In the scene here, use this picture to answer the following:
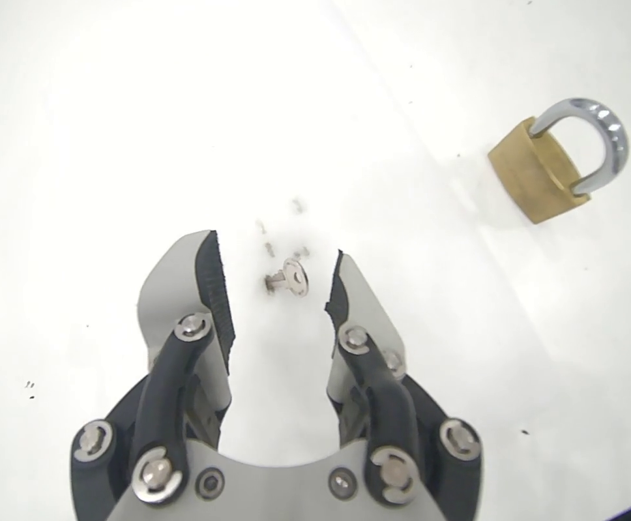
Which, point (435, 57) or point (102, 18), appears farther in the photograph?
point (102, 18)

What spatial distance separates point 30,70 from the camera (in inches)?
7.91

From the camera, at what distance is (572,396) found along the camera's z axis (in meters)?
0.155

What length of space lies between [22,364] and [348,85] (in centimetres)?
26.0

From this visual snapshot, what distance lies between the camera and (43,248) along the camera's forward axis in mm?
179

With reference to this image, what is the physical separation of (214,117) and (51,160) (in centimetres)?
11.6

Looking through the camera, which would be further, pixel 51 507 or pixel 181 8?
pixel 181 8

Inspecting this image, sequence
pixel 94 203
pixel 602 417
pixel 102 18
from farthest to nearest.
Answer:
pixel 102 18, pixel 94 203, pixel 602 417

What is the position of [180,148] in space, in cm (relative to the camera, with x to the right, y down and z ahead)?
(-8.2, -6.8, 18.4)

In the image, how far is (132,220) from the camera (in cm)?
17.9

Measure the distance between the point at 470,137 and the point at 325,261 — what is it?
104mm

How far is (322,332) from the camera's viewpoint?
16.3 cm

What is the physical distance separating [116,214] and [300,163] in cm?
11.6

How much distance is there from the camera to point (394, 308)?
16.4cm

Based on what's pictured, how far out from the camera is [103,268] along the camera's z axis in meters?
0.175

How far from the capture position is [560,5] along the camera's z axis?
0.599ft

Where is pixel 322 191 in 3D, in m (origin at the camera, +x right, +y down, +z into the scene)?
(0.004, -0.038, 0.174)

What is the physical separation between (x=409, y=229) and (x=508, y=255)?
5.1 cm

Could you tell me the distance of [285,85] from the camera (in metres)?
0.185

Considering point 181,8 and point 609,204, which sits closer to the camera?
point 609,204

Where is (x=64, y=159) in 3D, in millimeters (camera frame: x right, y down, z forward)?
(-165, -67, 188)

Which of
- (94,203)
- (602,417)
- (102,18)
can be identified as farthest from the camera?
(102,18)

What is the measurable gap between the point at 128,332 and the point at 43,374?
63 millimetres
